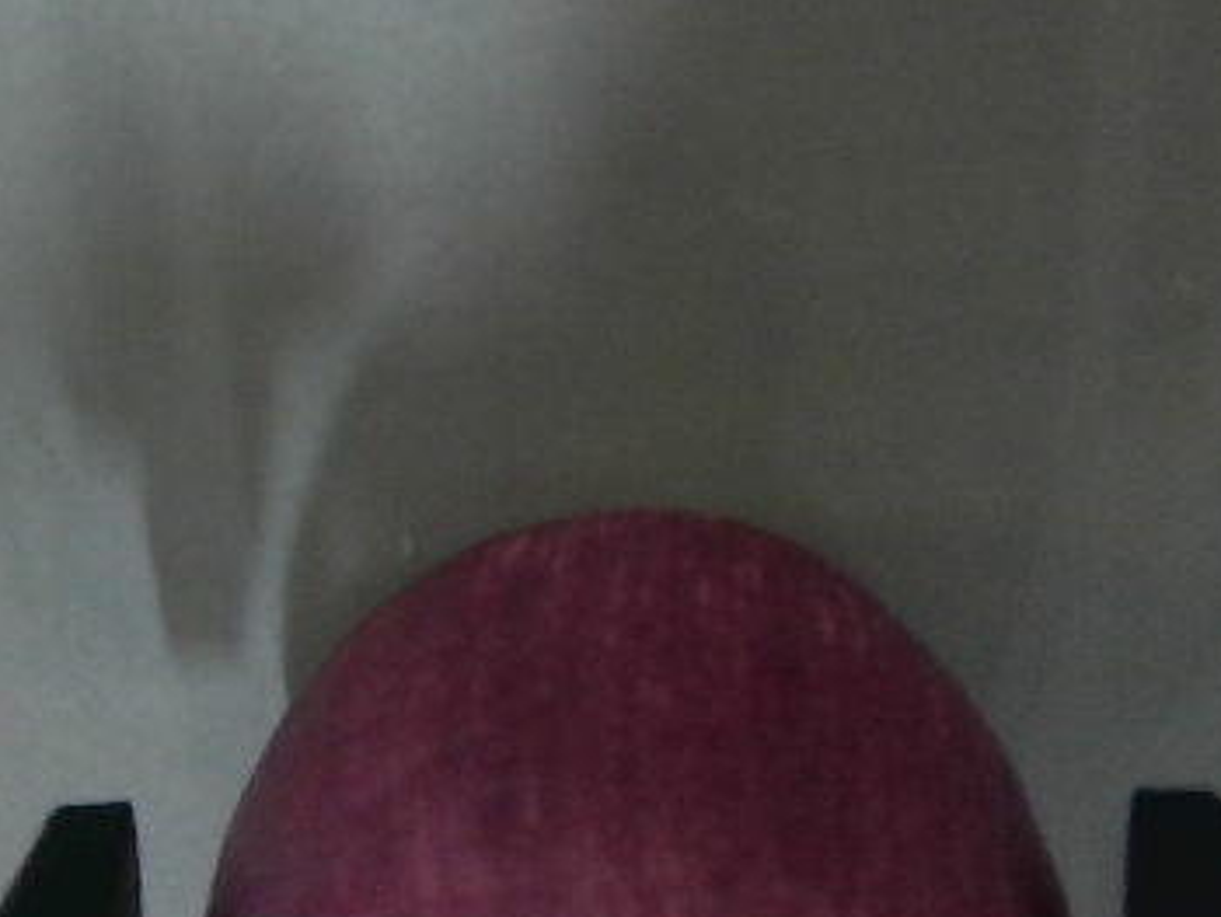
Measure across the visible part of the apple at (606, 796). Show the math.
Actual span ≈ 6.3 cm
Opposite edges: (245, 796), (1020, 796)
Span in pixels = 1020 - 245 = 775 px
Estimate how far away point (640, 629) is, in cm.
12.9
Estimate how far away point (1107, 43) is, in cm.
13.5
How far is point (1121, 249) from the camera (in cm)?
14.2
